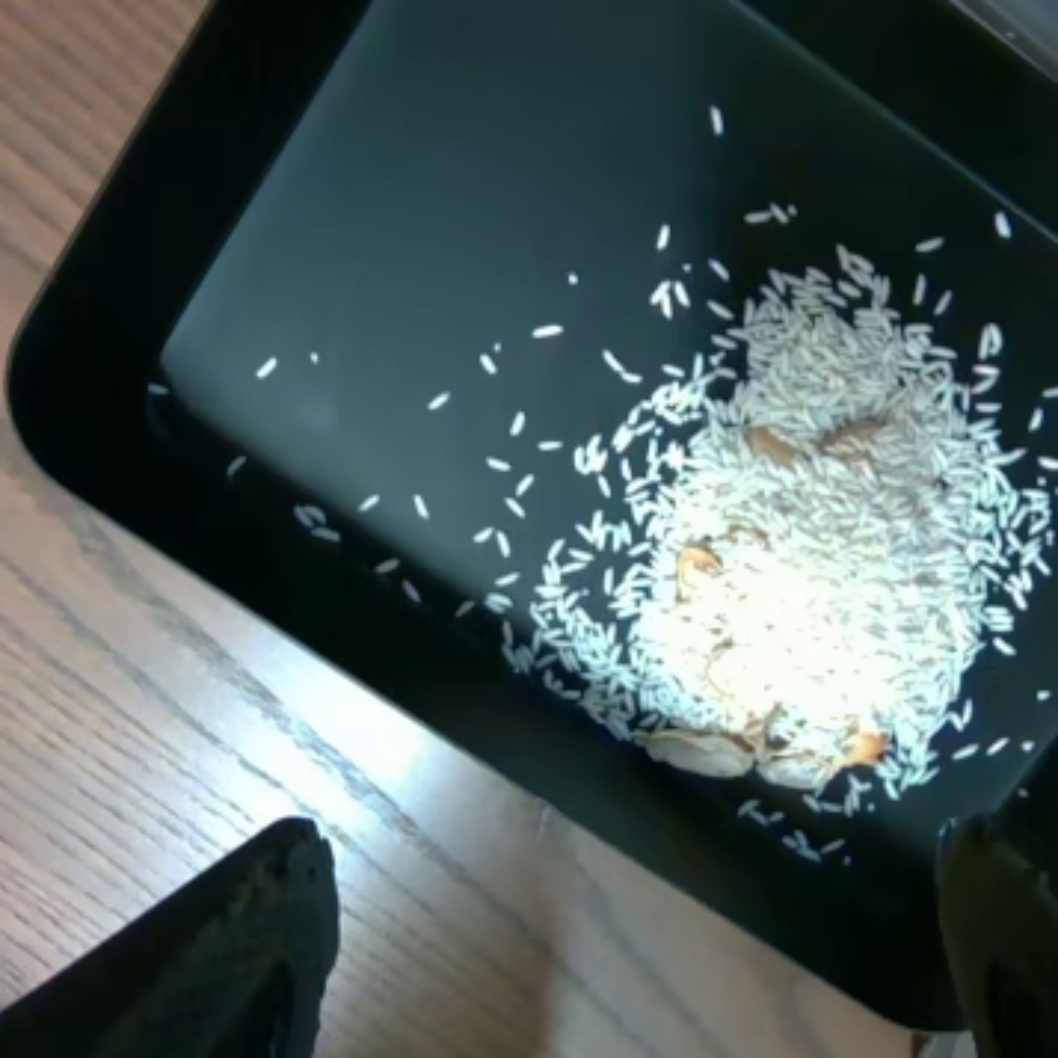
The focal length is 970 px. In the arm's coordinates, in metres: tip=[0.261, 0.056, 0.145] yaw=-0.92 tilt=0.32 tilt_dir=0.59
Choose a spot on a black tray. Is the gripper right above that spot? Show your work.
Black tray: pixel (493, 155)
Where the gripper would land: (613, 577)
Offset right in the picture ≈ -0.030 m
Offset up in the picture ≈ 0.104 m
Picture right, in the arm's axes = (cos(yaw), sin(yaw)) = (cos(-0.92), sin(-0.92)) = (0.606, -0.796)
Picture up, in the arm's axes = (-sin(yaw), cos(yaw)) = (0.796, 0.606)
Move = offset right * picture right + offset up * picture up = -0.030 * (0.606, -0.796) + 0.104 * (0.796, 0.606) = (0.065, 0.087) m
New position = tip + move = (0.261, 0.056) + (0.065, 0.087) = (0.326, 0.143) m
Length of the move = sqrt(0.065^2 + 0.087^2) = 0.109 m
Lined up (within 0.02 m)? 0.109 >= 0.02, so no
